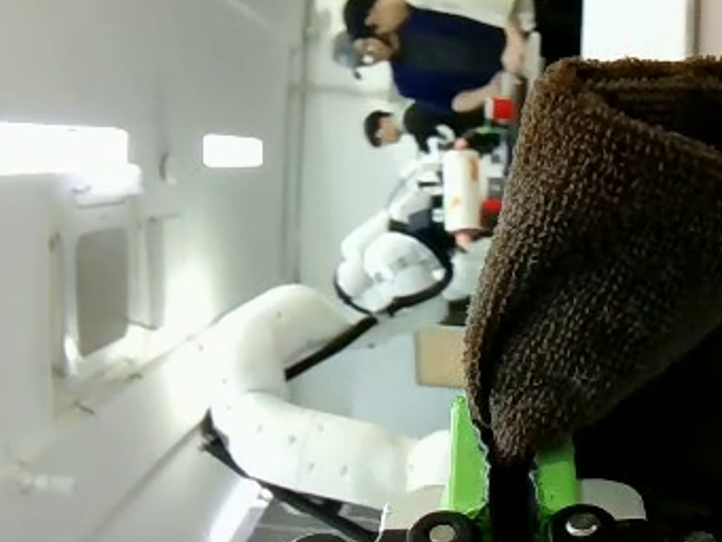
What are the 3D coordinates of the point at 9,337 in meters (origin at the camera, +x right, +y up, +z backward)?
(-1.234, -0.245, -2.519)

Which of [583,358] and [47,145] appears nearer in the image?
[583,358]

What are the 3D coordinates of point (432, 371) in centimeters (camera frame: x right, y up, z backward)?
(31.5, -45.2, -344.1)

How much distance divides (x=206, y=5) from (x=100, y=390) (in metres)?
2.229

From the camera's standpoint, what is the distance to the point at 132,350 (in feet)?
11.526

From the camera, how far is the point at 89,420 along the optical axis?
3.080m

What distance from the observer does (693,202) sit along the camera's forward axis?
98mm

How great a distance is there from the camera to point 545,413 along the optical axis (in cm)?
12.4

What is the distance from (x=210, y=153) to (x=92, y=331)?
1.610m

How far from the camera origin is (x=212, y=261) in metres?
4.524

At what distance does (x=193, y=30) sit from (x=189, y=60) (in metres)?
0.164

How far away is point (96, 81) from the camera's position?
305.4cm

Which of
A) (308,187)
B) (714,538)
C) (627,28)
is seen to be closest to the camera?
(714,538)

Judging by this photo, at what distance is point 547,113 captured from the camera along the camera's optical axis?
0.105 metres

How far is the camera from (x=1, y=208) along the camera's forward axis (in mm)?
2454

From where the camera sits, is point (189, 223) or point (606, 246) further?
point (189, 223)

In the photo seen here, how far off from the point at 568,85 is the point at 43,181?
288.3 cm

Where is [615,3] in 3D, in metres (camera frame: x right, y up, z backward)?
(0.230, 0.247, -0.655)

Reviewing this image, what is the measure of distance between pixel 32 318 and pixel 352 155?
3233mm

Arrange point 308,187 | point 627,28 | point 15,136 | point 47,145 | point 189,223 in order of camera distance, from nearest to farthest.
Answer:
1. point 627,28
2. point 15,136
3. point 47,145
4. point 189,223
5. point 308,187

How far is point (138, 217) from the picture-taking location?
11.527ft

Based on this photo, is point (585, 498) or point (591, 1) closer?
point (585, 498)

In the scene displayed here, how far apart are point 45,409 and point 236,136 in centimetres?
253.0
